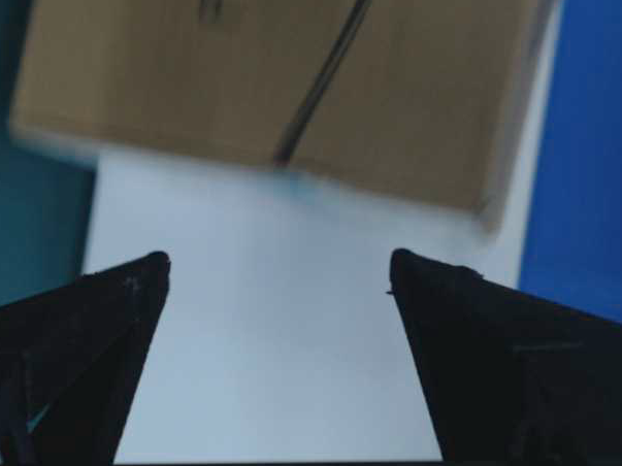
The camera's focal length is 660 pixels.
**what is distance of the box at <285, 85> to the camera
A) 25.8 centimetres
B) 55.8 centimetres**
A)

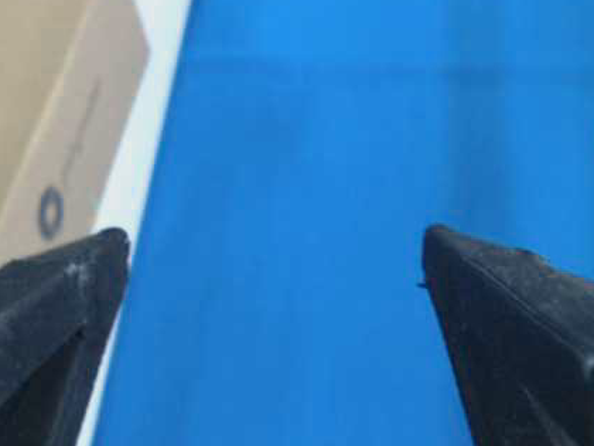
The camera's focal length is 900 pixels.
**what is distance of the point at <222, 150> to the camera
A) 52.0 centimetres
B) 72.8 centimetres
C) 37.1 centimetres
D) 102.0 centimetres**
A)

